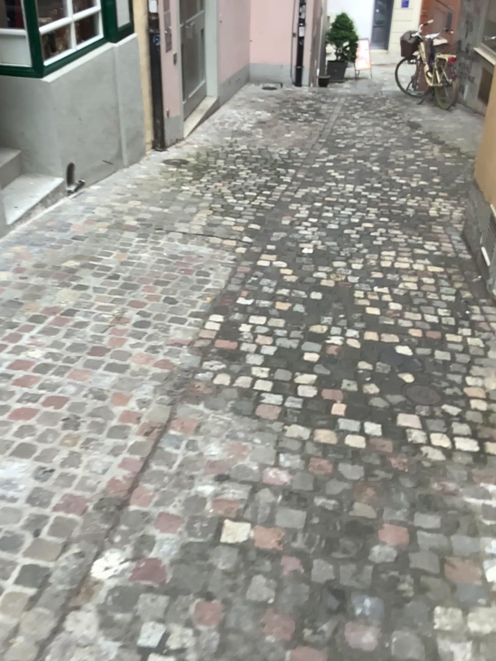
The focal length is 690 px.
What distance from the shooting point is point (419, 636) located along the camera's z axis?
1905 mm

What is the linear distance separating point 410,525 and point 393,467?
31 centimetres

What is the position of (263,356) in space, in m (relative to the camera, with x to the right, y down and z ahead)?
(0.07, 0.12, 3.25)

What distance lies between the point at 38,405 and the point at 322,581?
1336 mm

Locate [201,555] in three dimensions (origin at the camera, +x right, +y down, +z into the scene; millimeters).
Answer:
(-142, 682, 2131)

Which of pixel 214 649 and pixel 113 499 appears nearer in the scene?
pixel 214 649

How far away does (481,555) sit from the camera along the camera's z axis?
2.19 meters

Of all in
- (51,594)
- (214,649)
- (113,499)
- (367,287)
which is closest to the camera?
(214,649)

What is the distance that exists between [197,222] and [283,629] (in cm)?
340

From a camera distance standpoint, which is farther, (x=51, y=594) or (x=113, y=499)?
(x=113, y=499)

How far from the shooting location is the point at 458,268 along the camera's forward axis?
4330 millimetres

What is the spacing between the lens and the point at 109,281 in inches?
153

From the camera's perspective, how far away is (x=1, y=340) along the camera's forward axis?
126 inches

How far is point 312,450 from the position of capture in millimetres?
2632

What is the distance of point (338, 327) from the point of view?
11.7 feet

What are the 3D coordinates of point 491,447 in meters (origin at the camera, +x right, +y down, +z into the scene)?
(0.95, 0.46, 2.72)

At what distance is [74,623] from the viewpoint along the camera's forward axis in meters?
1.89

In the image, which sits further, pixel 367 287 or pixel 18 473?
pixel 367 287

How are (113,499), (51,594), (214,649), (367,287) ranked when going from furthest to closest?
(367,287) > (113,499) > (51,594) > (214,649)

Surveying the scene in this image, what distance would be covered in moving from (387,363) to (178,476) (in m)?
1.27

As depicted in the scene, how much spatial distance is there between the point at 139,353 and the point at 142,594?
4.53 ft

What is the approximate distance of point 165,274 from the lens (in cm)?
402

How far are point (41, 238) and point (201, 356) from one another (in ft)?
5.67
